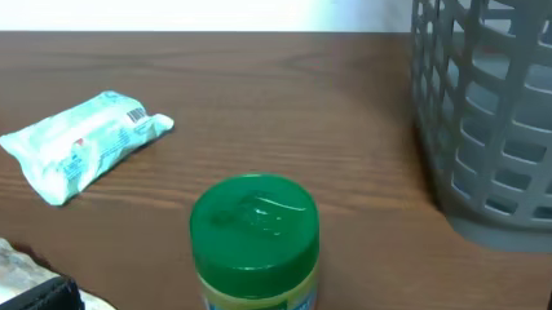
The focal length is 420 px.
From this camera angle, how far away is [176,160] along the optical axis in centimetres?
38.5

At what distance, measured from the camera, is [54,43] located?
60.2cm

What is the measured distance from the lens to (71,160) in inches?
13.44

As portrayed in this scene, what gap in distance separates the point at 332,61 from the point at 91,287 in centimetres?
38.4

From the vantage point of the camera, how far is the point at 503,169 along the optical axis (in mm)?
259

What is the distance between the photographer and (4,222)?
12.94 inches

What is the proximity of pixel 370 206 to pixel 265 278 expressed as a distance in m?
0.161

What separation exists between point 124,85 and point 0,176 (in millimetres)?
174

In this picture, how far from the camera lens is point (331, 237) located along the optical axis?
1.017 feet

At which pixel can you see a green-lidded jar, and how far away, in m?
(254, 260), 0.194 m

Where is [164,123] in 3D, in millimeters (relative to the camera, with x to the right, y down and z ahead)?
(-107, -30, 405)

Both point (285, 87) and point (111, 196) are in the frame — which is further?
point (285, 87)

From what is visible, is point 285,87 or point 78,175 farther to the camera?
point 285,87

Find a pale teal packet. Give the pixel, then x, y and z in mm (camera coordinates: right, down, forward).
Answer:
(85,144), at (-158, -9, 350)

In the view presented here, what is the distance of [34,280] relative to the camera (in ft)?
0.824

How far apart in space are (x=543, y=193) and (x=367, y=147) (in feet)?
0.551

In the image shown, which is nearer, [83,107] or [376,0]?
[83,107]

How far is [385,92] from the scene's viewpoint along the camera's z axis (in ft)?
1.549

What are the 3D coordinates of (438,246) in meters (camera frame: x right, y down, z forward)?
(0.117, 0.066, 0.300)
